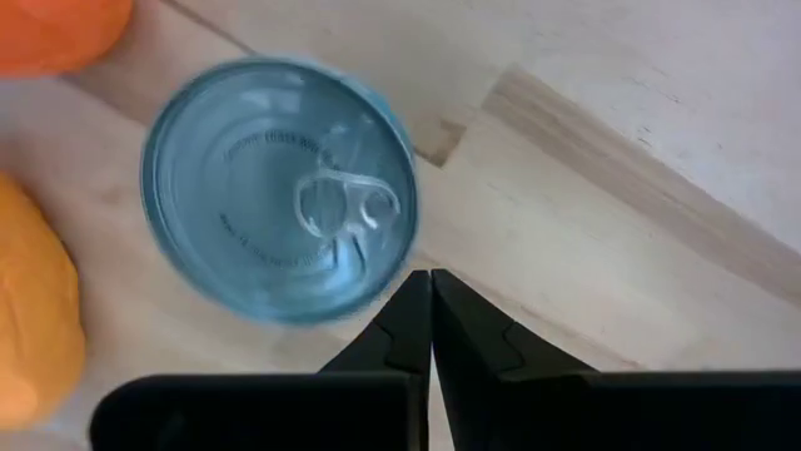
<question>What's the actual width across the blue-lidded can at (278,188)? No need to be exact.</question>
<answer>Approximately 0.08 m.</answer>
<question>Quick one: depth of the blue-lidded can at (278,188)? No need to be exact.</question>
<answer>It's 0.12 m away.</answer>
